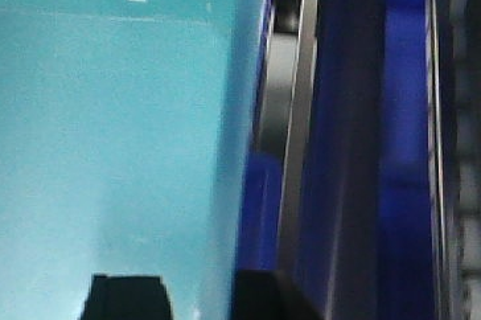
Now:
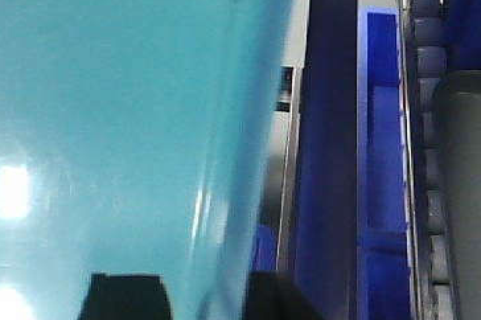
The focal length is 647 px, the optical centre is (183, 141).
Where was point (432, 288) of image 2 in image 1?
[458, 220]
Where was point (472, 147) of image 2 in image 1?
out of view
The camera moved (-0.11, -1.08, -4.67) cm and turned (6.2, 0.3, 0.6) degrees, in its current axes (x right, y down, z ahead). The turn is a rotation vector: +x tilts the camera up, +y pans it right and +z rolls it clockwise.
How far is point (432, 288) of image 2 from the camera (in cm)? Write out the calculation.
In image 1: (458, 220)
Lens distortion: small
Without the rotation = (458, 220) rotated by (-6.2, -0.3, -0.6) degrees = (460, 289)
Parallax in x = 460 − 432 = 28 px
Pixels from centre = 460 − 183 = 277 px
Depth = (focal length × move right − pixels from centre × move ahead) / parallax = (647 × (-0.11) − 277 × (-4.67)) / 28 = (-71.17 − (-1293.59)) / 28 = 1222.42 / 28 = 43.7 cm
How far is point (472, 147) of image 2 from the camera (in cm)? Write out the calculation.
In image 1: out of view, so can't triangulate
Depth ≈ 48.3 cm
